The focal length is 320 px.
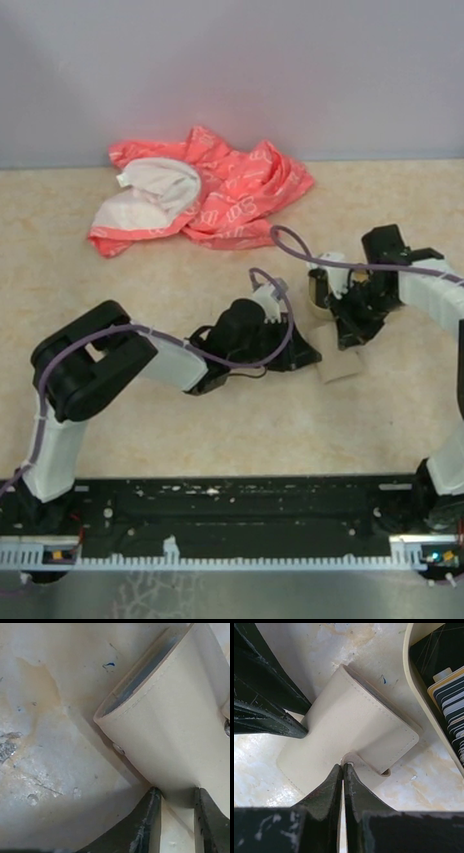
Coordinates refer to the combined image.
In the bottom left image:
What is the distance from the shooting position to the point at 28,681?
12.4 centimetres

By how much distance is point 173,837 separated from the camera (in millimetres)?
160

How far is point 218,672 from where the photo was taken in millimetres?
149

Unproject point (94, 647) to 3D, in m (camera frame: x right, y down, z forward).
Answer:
(-0.008, -0.039, 0.142)

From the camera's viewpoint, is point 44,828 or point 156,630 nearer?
point 44,828

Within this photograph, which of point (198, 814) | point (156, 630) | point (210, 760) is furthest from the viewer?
point (156, 630)

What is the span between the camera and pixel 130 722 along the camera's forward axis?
0.408ft

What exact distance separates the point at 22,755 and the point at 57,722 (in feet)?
0.06

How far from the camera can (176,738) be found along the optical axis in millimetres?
133

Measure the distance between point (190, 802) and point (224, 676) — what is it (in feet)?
0.21

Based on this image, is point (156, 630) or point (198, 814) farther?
point (156, 630)

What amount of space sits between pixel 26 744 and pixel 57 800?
0.95 inches

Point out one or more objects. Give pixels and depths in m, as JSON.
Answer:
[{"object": "beige card holder", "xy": [184, 732], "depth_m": 0.135}]

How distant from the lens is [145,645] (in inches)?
6.24

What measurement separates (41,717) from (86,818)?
0.04 meters

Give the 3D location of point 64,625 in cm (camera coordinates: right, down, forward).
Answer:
(-1.9, -4.5, 13.5)

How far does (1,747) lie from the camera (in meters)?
0.12

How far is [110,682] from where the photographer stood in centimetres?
14.5
